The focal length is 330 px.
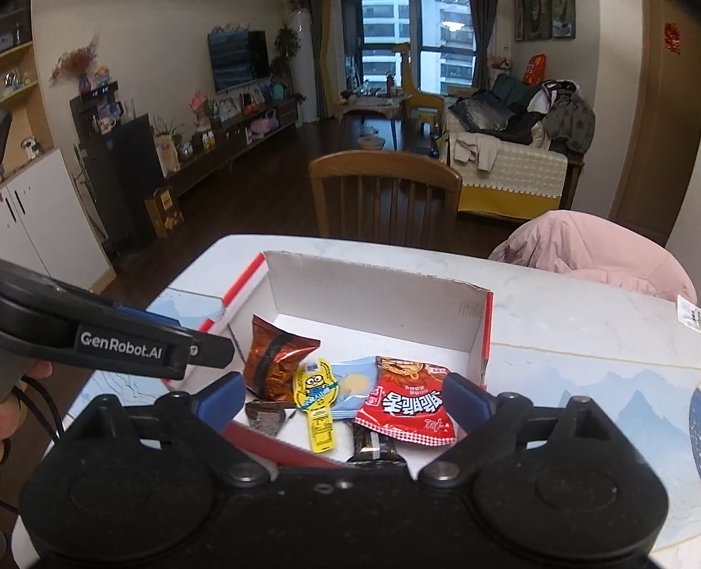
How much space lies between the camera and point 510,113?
6.498 ft

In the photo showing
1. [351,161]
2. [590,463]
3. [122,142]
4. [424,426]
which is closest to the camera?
[590,463]

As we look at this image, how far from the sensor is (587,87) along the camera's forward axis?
1.315 m

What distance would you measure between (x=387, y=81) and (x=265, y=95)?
5.063 feet

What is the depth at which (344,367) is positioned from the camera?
1.264 ft

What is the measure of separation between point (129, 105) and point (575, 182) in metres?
3.018

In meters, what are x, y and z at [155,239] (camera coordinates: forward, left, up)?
(2.116, 1.420, 0.346)

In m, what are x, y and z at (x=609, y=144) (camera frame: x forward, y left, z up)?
(1.385, -1.537, 0.856)

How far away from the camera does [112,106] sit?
1.663 meters

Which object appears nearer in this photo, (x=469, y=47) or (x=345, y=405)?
(x=345, y=405)

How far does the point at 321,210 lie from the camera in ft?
3.350

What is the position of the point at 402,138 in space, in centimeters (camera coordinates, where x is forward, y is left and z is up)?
(355.4, -60.6, 169.9)

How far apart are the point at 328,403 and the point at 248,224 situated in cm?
203.3

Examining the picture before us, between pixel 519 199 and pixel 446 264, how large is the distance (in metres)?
1.510

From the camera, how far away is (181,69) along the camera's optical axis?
229.7 cm

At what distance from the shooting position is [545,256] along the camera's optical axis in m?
0.669

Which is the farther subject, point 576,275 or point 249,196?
point 249,196

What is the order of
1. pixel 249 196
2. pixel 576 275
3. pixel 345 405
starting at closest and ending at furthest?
pixel 345 405
pixel 576 275
pixel 249 196

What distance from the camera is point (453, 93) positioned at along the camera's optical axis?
151.17 inches

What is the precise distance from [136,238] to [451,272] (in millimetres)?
2255

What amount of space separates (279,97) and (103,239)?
9.698 feet

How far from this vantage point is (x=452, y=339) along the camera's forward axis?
0.393 m

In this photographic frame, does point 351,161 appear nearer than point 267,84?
Yes
